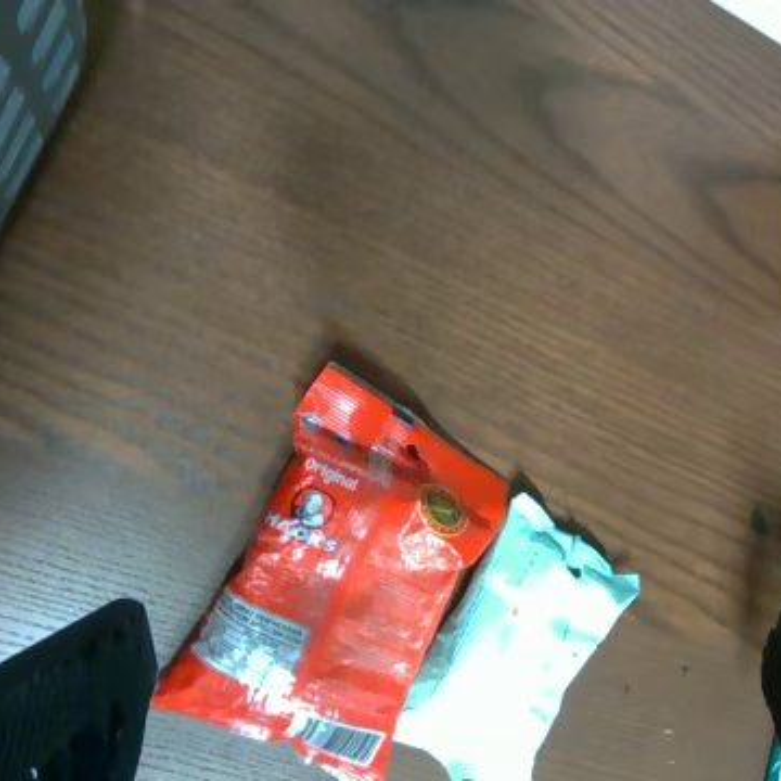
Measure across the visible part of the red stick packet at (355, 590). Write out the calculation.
Real span ≈ 9.0 cm
Edges: (253, 540), (434, 629)
Span in pixels = √((434 − 253)² + (629 − 540)²) = 202 px
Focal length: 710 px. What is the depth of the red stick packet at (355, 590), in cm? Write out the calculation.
Distance = focal length × real span / span in pixels = 710 × 9.0 / 202 = 31.6 cm
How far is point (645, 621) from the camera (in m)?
0.389
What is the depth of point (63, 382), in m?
0.302
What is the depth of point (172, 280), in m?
0.316
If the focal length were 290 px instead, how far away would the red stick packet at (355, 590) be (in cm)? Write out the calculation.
Distance = focal length × real span / span in pixels = 290 × 9.0 / 202 = 12.9 cm
